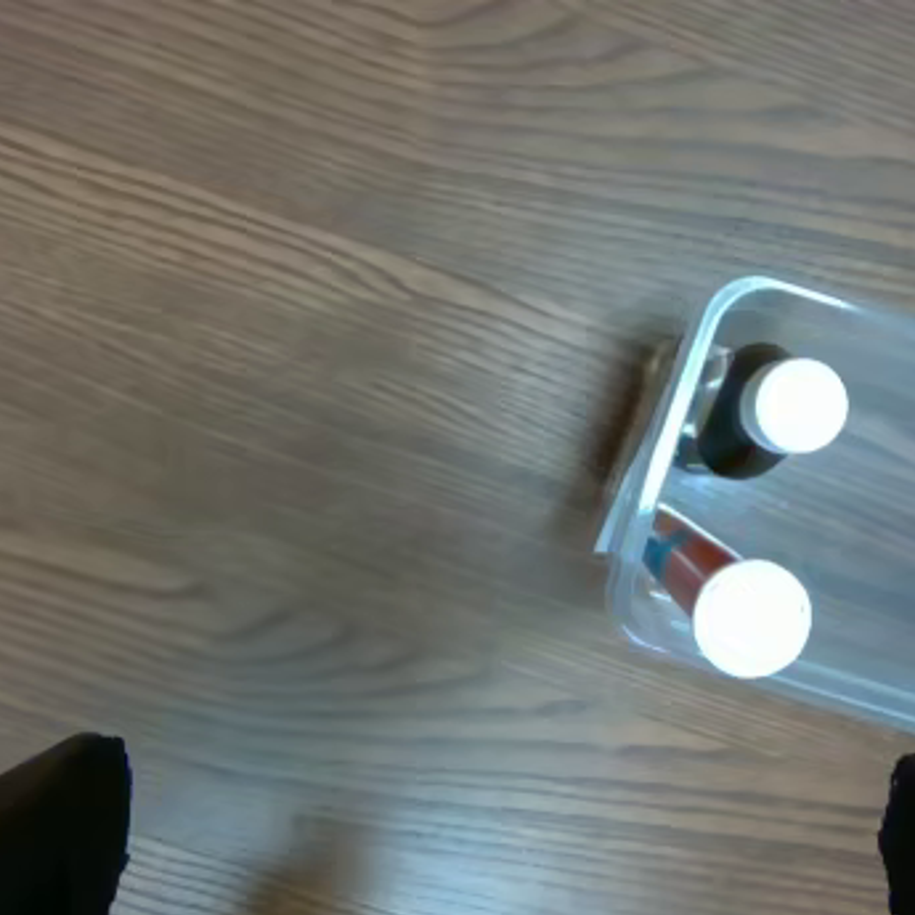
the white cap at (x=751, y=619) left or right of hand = right
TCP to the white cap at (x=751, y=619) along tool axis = 13.3 centimetres
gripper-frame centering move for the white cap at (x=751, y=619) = 7.1 centimetres right / 7.2 centimetres down
